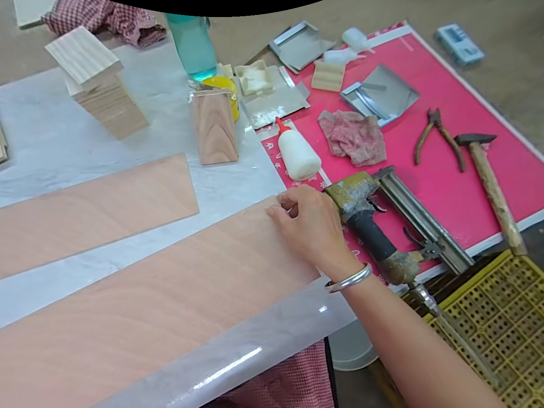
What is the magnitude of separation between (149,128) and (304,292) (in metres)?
0.466

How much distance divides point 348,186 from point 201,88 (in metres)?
0.341

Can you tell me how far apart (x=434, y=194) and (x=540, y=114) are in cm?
35.7

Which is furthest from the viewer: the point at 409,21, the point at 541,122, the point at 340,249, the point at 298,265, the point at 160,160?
the point at 409,21

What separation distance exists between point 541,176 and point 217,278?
69.1 cm

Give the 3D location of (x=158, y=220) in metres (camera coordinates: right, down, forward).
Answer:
(-0.211, 0.031, 0.450)

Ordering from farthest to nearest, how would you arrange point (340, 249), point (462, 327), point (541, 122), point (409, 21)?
1. point (462, 327)
2. point (409, 21)
3. point (541, 122)
4. point (340, 249)

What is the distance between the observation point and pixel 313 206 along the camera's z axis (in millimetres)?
298

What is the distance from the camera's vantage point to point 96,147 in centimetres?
50.6

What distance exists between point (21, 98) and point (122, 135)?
295mm

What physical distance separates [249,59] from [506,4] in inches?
27.86

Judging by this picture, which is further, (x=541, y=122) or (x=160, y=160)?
(x=541, y=122)

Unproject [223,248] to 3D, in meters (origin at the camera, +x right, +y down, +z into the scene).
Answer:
(-0.070, 0.065, 0.350)

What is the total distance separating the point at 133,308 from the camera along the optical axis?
323mm

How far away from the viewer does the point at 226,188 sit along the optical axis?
0.470 metres

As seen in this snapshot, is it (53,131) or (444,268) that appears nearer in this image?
(444,268)

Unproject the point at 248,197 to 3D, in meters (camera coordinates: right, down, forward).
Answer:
(-0.044, -0.012, 0.460)

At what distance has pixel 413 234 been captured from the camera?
16.49 inches

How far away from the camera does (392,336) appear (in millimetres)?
260

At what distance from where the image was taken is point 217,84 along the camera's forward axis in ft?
1.569

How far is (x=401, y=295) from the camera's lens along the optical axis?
0.406m

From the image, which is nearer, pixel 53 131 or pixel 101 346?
pixel 101 346

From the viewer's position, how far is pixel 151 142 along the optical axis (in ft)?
1.678
